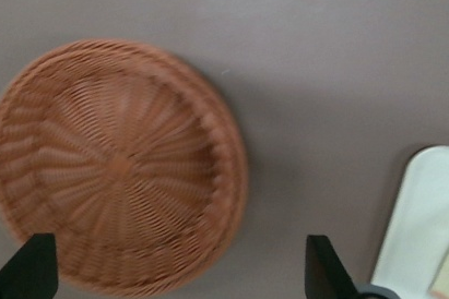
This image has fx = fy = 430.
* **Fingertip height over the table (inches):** 13.0
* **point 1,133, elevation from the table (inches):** 2.0
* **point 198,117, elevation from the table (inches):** 0.7
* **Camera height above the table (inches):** 18.9
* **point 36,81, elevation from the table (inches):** 1.9
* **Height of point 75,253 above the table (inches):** 1.2
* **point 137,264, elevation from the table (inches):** 1.1
